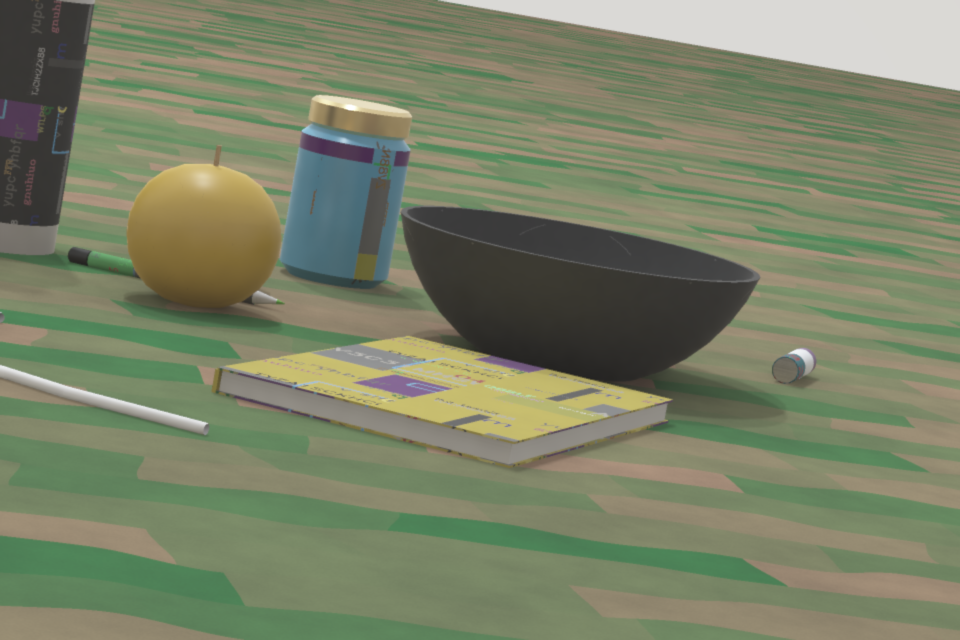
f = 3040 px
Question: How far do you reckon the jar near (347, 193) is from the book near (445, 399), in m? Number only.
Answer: 0.37

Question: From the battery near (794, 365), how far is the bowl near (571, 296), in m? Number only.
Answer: 0.20

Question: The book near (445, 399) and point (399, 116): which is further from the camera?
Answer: point (399, 116)

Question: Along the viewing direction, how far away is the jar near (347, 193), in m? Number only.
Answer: 1.62

